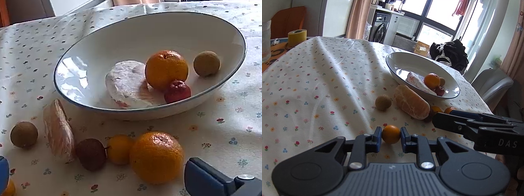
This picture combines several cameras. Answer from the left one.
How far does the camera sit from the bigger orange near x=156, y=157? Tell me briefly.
Close to 19.9 cm.
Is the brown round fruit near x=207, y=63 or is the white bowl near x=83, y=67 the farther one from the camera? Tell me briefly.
The more distant is the white bowl.
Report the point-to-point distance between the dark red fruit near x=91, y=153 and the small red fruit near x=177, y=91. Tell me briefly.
It comes to 9.5 cm.
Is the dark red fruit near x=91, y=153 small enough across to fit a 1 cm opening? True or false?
false
